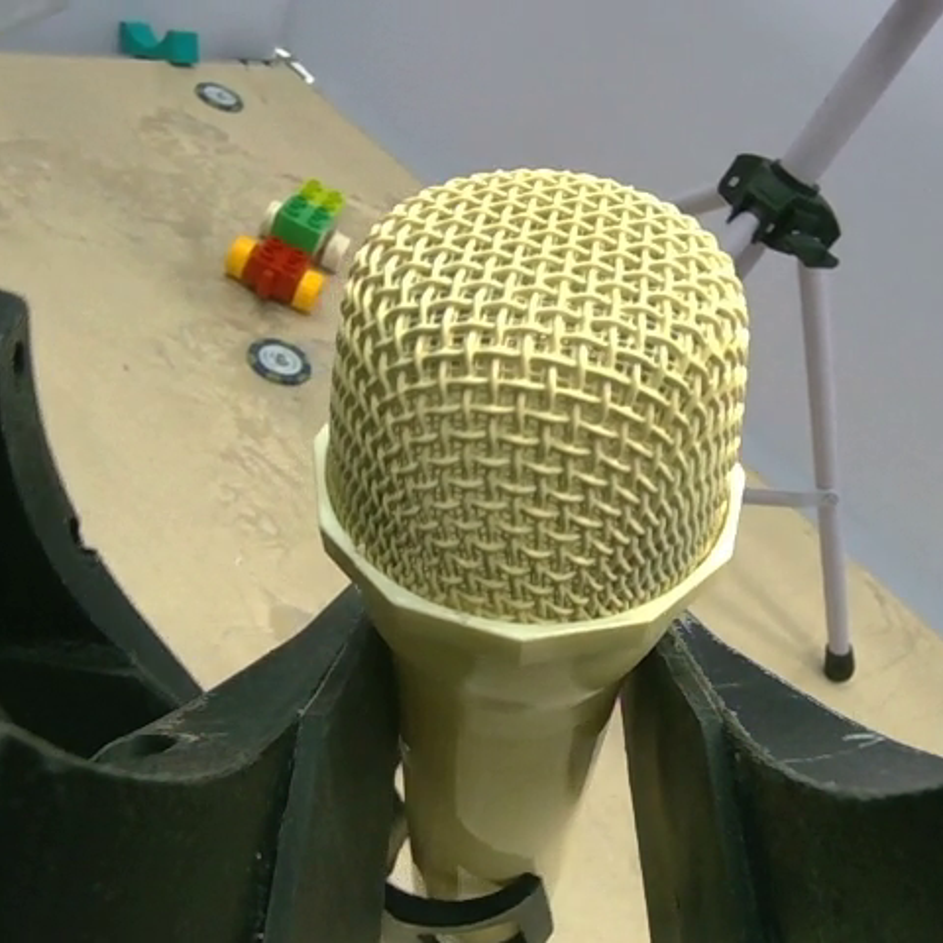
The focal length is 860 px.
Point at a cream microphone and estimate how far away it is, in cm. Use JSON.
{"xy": [533, 476], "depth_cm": 7.5}
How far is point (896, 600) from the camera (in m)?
0.695
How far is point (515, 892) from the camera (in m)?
0.151
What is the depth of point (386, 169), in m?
0.787
